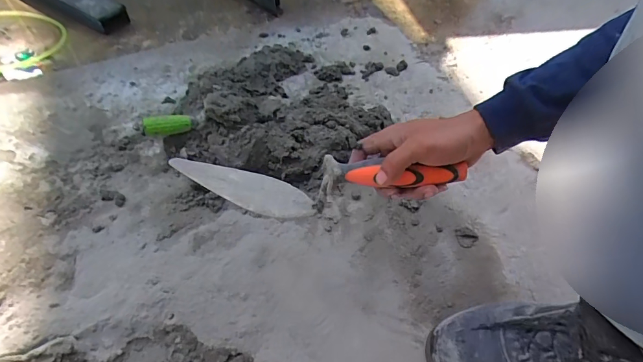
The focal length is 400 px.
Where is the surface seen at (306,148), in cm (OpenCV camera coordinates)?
(-2.5, -5.3, 66.5)

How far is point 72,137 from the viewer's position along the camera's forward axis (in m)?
0.75

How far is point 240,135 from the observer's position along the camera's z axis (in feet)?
2.16

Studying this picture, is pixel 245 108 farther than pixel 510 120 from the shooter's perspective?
Yes

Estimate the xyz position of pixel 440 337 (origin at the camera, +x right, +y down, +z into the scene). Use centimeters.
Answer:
(14.2, 18.7, 48.2)

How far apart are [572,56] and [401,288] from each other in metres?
0.35

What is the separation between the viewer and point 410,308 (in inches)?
21.70

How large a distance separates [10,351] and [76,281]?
0.387 ft

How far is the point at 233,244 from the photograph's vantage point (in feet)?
2.01

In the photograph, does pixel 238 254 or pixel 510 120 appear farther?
pixel 238 254

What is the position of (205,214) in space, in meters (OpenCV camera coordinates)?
(-0.185, 0.053, 0.643)

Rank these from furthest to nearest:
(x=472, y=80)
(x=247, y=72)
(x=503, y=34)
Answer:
(x=503, y=34)
(x=472, y=80)
(x=247, y=72)

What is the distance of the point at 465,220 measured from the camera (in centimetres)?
63.2

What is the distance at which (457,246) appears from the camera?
1.981ft

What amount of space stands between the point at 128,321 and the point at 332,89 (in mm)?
537

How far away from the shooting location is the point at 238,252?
0.60 meters

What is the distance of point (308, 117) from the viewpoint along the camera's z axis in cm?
68.7

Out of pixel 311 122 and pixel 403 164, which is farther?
pixel 311 122

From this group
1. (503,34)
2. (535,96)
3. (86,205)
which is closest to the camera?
(535,96)

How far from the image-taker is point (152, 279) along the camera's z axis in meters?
0.56

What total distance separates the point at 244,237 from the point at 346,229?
0.16 metres

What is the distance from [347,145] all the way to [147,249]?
13.97 inches

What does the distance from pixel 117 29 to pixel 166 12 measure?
0.409 ft
